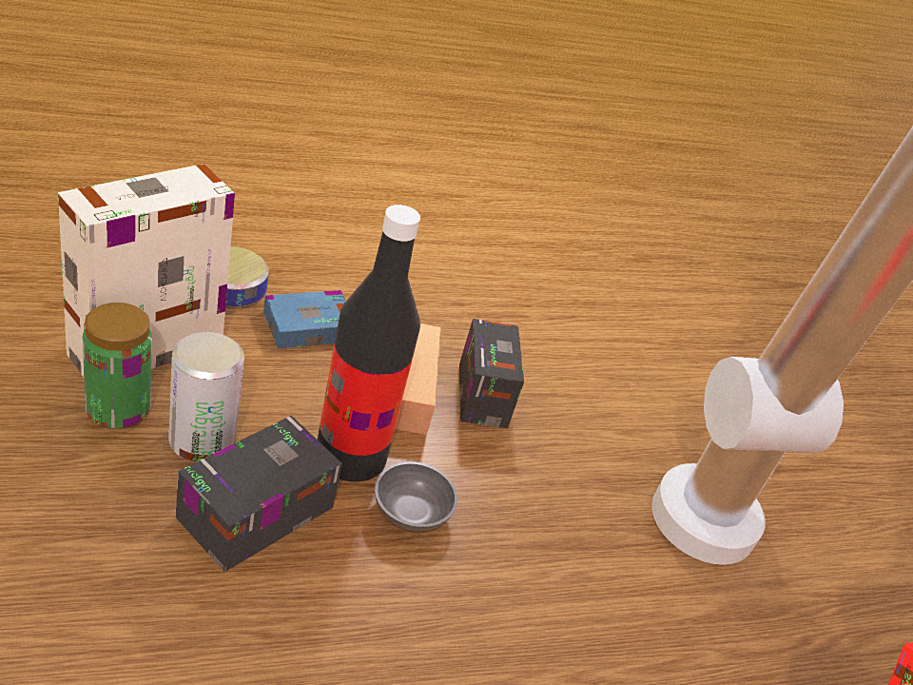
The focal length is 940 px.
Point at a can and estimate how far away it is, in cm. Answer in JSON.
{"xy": [204, 395], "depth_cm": 87.5}
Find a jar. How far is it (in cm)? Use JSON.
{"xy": [117, 364], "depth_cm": 88.9}
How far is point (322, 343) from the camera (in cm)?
111.4
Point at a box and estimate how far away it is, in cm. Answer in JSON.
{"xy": [490, 374], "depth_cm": 102.5}
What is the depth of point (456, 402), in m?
1.089
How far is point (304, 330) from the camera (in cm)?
108.9
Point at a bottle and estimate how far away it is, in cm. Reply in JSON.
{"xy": [373, 356], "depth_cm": 85.6}
